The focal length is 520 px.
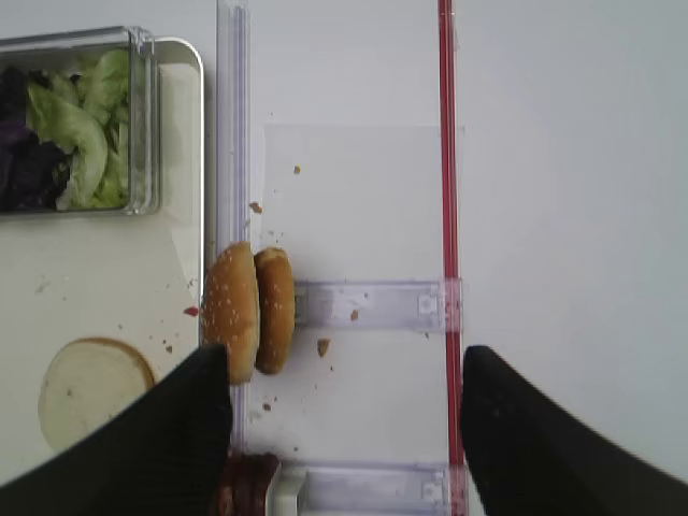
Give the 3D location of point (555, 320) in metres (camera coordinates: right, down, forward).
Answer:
(0.150, 0.057, 0.379)

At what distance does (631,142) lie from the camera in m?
0.38

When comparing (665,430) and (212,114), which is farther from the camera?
(212,114)

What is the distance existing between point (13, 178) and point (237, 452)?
272 mm

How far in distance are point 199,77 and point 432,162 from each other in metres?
0.20

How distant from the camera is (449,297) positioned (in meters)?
0.39

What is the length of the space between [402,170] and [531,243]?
109 millimetres

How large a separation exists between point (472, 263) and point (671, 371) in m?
0.15

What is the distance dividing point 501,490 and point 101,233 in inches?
16.01

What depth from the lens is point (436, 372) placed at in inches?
15.24

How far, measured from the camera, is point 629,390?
369 mm

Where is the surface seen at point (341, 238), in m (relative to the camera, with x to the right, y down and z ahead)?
(-0.004, -0.003, 0.404)

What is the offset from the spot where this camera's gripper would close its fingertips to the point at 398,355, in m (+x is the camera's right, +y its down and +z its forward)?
(0.039, 0.052, 0.272)

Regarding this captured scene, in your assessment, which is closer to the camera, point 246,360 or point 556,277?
point 246,360

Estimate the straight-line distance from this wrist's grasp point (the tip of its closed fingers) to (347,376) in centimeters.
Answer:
28.5

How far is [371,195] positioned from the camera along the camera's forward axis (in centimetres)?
40.3

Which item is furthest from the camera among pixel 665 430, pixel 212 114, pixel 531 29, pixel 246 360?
pixel 212 114

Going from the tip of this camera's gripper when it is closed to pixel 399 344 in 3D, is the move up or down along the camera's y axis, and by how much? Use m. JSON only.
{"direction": "down", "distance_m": 0.044}

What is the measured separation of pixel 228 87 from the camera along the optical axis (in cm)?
42.5

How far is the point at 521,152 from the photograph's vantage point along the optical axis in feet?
1.28

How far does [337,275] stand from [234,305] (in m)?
0.11

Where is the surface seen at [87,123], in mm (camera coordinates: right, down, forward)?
(-195, -89, 398)

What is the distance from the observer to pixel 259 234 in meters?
0.41

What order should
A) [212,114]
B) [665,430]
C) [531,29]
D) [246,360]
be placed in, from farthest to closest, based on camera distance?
[212,114] > [531,29] > [665,430] > [246,360]

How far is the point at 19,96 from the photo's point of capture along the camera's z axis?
1.411 feet

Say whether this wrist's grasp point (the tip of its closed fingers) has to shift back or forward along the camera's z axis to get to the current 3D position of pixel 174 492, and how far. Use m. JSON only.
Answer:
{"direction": "back", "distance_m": 0.033}

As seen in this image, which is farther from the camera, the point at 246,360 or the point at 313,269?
the point at 313,269
